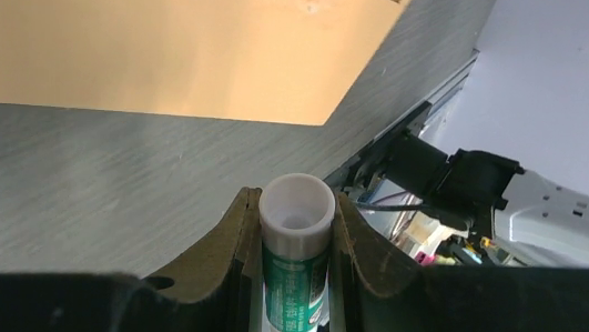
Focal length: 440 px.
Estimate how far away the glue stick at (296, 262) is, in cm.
12.4
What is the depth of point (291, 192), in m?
0.115
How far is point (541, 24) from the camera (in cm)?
65.0
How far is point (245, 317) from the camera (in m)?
0.094
